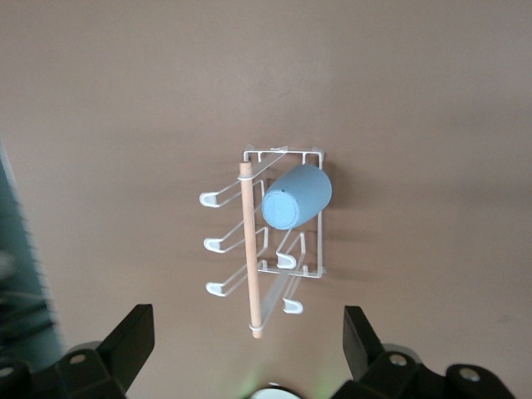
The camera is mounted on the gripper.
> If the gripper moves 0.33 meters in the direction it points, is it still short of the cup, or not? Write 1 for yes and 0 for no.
0
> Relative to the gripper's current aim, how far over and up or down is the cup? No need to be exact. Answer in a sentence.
Move 0.05 meters to the right and 0.05 meters up to align with the cup.
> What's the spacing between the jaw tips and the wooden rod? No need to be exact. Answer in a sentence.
The fingertips are 0.25 meters from the wooden rod.
